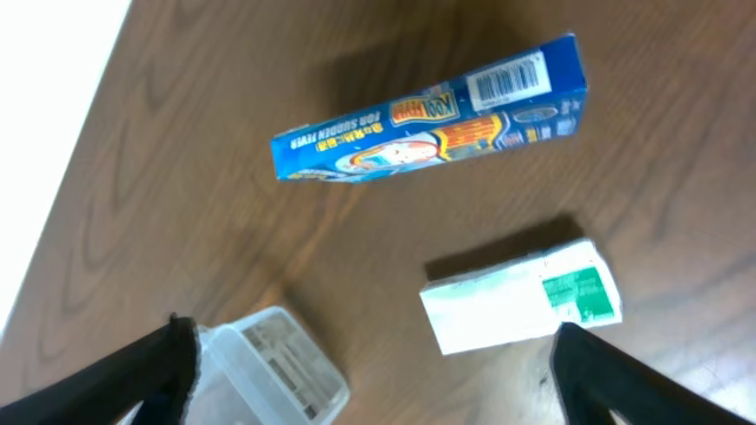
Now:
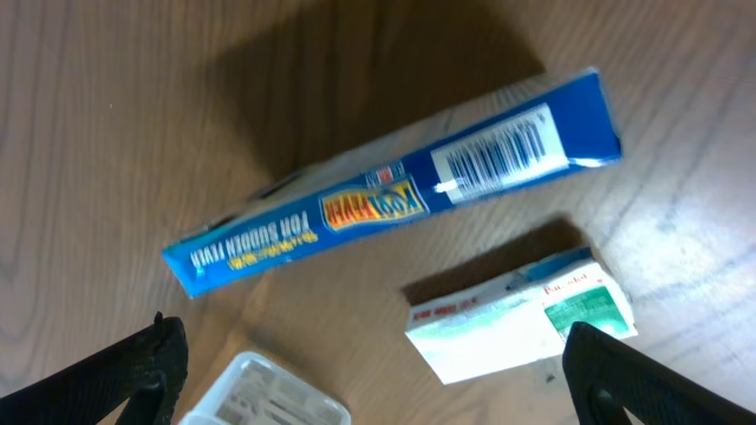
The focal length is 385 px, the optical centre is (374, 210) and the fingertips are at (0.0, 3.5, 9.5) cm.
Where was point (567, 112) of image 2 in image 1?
[553, 56]
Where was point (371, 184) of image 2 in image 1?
[425, 95]
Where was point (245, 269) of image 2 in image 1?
[325, 152]
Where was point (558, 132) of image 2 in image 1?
[546, 69]
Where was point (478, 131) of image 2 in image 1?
[498, 65]
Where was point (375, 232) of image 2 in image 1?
[421, 131]
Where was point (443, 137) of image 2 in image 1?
[477, 69]
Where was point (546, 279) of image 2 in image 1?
[545, 253]
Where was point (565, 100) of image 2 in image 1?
[553, 49]
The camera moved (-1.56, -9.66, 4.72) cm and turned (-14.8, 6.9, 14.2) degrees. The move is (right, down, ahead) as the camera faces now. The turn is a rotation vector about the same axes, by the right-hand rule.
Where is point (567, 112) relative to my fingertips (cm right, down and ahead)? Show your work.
Same point in image 1: (553, 56)
Lens distortion: small
Without the rotation = (553, 56) rotated by (14.8, -6.9, -14.2) degrees = (464, -105)
Shift in y = -105 - 112 = -217 px
Pixels from centre = -105 - 210 = -315 px
Depth = (focal length * move down - pixels from centre * move ahead) / shift = (385 * (-9.66) - (-315) * 4.72) / (-217) = (-3719.1 - (-1486.8)) / (-217) = -2232.3 / (-217) = 10.3 cm
Right of the camera = (x - centre x) * depth / focal length = (567 - 374) * 10.3 / 385 = 5.2 cm
Down from the camera = (y - centre y) * depth / focal length = (112 - 210) * 10.3 / 385 = -2.6 cm
Offset = (right, down, depth) - fingertips = (5.2, -2.6, 10.3) - (0.0, 3.5, 9.5) = (5.2, -6.1, 0.8) cm
Would the fingertips close on that exact spot? no
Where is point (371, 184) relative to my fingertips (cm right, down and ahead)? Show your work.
Same point in image 1: (425, 95)
Lens distortion: small
Without the rotation = (425, 95) rotated by (14.8, -6.9, -14.2) degrees = (335, -28)
Shift in y = -28 - 184 = -212 px
Pixels from centre = -28 - 210 = -238 px
Depth = (focal length * move down - pixels from centre * move ahead) / shift = (385 * (-9.66) - (-238) * 4.72) / (-212) = (-3719.1 - (-1123.36)) / (-212) = -2595.74 / (-212) = 12.2 cm
Right of the camera = (x - centre x) * depth / focal length = (371 - 374) * 12.2 / 385 = -0.1 cm
Down from the camera = (y - centre y) * depth / focal length = (184 - 210) * 12.2 / 385 = -0.8 cm
Offset = (right, down, depth) - fingertips = (-0.1, -0.8, 12.2) - (0.0, 3.5, 9.5) = (-0.1, -4.3, 2.7) cm
Would the fingertips close on that exact spot? no
